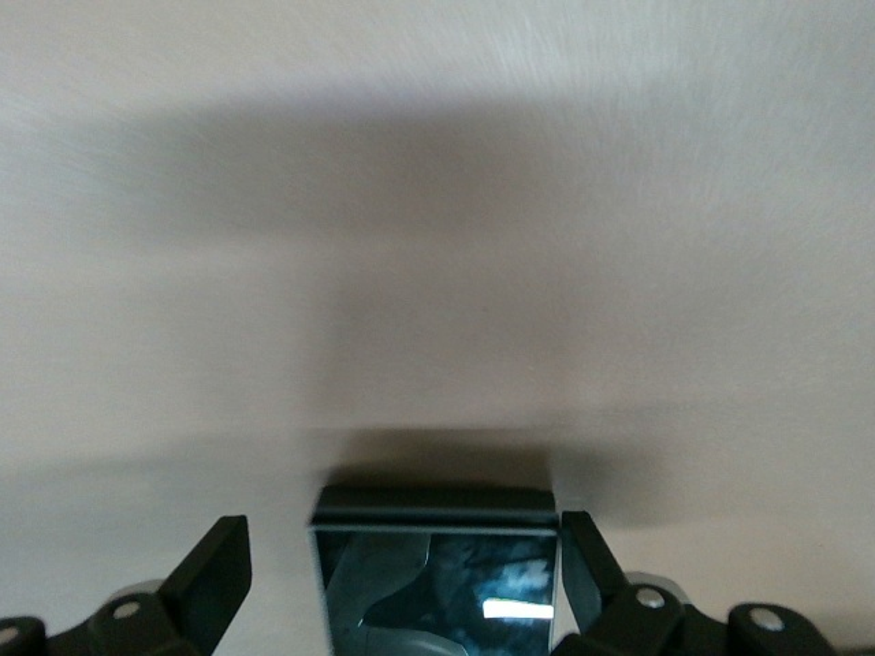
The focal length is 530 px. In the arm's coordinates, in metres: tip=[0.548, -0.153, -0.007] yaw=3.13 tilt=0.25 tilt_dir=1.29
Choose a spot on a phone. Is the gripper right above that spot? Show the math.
Phone: at (435, 571)
Going straight down, the gripper lands at: (406, 522)
Gap right in the image ≈ 0.010 m
Gap up in the image ≈ -0.007 m
Image right, in the arm's axes = (cos(yaw), sin(yaw)) = (cos(3.13), sin(3.13)) = (-1.000, 0.012)
Image up, in the arm's axes = (-sin(yaw), cos(yaw)) = (-0.012, -1.000)
Move = gap right * image right + gap up * image up = 0.010 * (-1.000, 0.012) + (-0.007) * (-0.012, -1.000) = (-0.010, 0.007) m
New position = tip + move = (0.548, -0.153) + (-0.010, 0.007) = (0.538, -0.146) m
Distance to move = sqrt((-0.010)^2 + 0.007^2) = 0.012 m
Lined up (within 0.02 m)? 0.012 < 0.02, so yes
